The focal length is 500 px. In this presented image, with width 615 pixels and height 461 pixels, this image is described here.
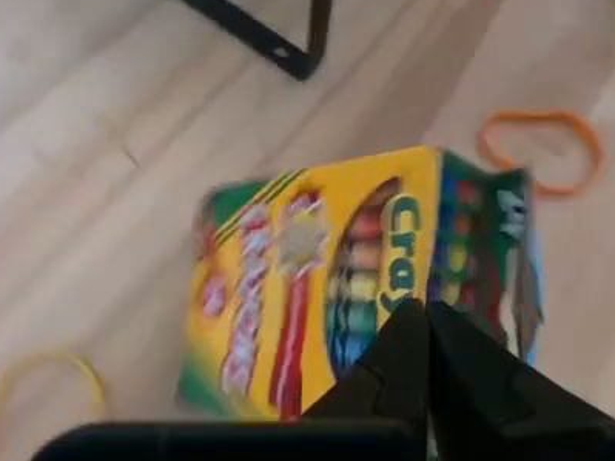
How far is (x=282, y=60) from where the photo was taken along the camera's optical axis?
0.823ft

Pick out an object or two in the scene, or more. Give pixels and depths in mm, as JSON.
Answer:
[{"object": "crayon box", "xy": [344, 273], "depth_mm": 131}]

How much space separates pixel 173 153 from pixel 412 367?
0.601 ft

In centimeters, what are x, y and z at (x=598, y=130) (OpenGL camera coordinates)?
(15.7, 5.5, -25.0)

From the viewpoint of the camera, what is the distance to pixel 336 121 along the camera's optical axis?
0.24 m

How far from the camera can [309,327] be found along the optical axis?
13.3 cm

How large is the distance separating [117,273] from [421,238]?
0.442ft

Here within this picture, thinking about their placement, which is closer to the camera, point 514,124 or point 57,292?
point 57,292

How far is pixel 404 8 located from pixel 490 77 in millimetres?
62

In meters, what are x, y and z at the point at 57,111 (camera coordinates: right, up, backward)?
(-0.107, 0.052, -0.235)

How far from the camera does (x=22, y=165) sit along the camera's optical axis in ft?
0.74

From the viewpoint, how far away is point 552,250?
0.731ft

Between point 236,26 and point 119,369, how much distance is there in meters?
0.17

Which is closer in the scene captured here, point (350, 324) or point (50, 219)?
point (350, 324)

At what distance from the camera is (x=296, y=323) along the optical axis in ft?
0.45

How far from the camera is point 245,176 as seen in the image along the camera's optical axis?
0.23 m

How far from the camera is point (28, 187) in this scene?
0.724 feet

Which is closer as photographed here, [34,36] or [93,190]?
[93,190]
